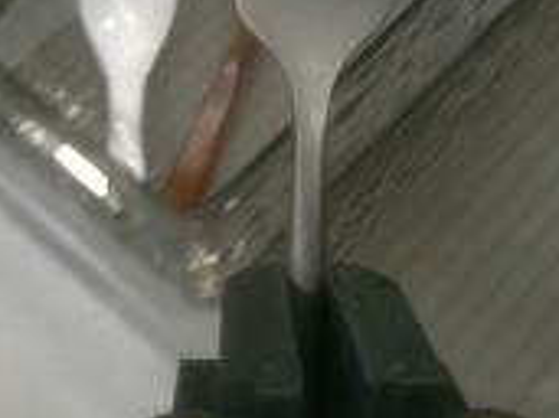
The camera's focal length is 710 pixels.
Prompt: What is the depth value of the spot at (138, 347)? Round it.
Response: 26 centimetres

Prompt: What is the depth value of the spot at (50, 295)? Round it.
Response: 27 centimetres

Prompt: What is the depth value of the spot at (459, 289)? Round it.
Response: 27 centimetres

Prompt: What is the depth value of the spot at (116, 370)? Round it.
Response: 25 centimetres

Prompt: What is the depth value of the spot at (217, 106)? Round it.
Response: 30 centimetres

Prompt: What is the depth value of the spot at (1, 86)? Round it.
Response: 23 centimetres

